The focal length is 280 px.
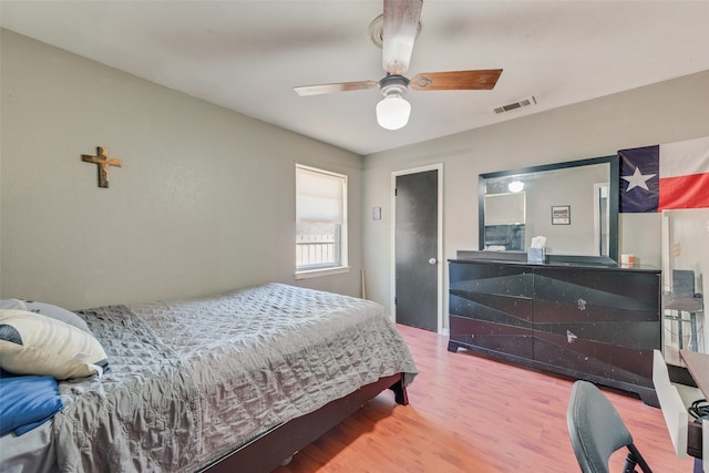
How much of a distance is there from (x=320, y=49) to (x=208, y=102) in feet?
4.59

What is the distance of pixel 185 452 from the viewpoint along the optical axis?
1.08 metres

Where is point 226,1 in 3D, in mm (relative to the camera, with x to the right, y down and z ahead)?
(-688, -1263, 1493)

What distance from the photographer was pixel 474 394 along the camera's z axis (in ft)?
7.27

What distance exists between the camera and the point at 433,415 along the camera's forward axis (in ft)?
6.43

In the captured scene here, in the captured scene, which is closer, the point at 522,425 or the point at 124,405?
the point at 124,405

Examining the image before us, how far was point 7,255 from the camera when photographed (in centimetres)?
173

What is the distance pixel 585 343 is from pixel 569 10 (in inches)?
93.3

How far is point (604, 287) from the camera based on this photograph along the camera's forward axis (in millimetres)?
2213

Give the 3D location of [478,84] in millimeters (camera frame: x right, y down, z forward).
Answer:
(747, -918, 1680)

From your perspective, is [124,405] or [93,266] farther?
[93,266]

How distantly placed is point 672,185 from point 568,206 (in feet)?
2.21

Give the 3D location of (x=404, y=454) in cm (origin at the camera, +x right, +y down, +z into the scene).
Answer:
(29, 127, 162)

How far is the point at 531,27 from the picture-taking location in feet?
5.47

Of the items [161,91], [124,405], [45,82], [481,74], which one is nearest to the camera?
[124,405]

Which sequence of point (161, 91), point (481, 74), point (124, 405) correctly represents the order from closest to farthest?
point (124, 405) < point (481, 74) < point (161, 91)

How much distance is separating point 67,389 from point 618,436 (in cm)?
191

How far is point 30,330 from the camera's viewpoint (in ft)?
3.25

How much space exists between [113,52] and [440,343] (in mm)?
3930

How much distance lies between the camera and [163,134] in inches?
93.3

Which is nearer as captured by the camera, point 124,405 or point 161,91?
point 124,405

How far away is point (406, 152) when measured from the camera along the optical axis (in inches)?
152

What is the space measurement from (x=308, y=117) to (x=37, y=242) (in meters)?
2.34
